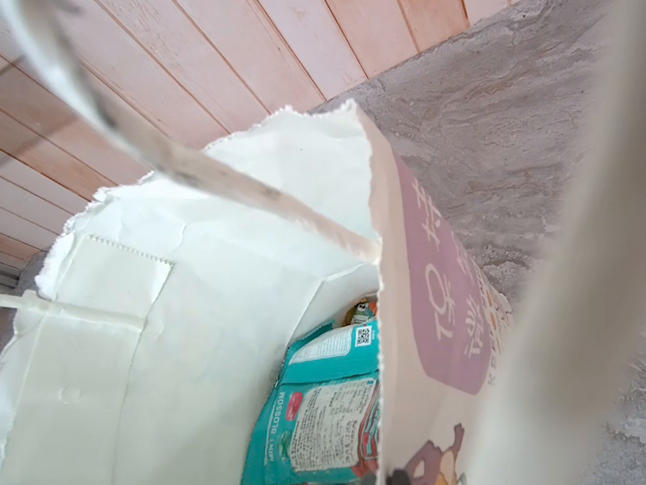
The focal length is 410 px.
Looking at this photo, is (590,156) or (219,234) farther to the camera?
(590,156)

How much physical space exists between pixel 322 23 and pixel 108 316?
0.398m

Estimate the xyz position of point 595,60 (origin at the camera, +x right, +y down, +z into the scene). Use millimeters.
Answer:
(273, -170, 379)

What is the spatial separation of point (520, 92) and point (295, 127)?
1.197ft

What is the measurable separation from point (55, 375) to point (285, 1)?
1.358ft

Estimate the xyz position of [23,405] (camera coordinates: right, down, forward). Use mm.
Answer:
(-133, 70, 207)

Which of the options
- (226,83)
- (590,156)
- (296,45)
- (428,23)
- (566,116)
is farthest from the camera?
(226,83)

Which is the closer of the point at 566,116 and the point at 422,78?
the point at 566,116

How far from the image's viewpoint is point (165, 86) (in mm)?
576

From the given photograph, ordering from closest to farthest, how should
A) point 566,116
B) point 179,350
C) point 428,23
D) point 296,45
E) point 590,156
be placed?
1. point 179,350
2. point 590,156
3. point 566,116
4. point 428,23
5. point 296,45

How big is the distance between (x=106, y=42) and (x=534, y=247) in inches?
20.43

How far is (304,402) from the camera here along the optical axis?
249 mm

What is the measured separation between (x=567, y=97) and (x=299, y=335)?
1.105ft

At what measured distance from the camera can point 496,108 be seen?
424 mm

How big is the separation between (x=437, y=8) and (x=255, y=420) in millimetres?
446

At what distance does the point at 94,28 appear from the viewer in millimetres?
518

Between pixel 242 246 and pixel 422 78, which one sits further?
pixel 422 78

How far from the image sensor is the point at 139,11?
499 mm

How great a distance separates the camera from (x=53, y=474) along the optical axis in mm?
211

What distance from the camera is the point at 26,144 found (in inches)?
25.33

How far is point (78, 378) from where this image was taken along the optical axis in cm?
22.3

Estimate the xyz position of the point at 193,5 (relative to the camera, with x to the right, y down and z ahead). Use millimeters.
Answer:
(-135, -241, 490)

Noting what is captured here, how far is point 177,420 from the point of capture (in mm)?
250
